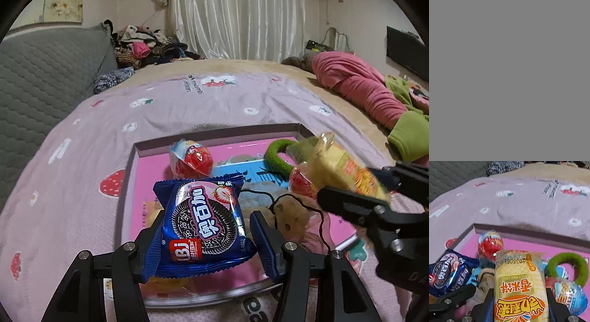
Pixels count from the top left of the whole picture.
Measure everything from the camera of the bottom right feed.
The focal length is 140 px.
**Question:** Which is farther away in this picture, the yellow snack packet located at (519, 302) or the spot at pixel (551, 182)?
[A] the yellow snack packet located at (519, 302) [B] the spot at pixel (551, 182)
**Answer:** [B]

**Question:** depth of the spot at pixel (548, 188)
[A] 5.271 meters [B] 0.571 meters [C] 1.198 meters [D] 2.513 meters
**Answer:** [B]

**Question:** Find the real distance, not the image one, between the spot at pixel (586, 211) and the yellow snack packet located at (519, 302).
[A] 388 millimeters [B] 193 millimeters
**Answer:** [A]

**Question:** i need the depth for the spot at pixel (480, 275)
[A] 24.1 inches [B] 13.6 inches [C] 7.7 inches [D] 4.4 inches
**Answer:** [C]

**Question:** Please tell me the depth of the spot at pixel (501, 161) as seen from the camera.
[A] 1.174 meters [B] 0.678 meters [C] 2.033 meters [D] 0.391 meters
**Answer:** [A]

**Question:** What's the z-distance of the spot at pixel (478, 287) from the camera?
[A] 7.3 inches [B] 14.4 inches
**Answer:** [A]

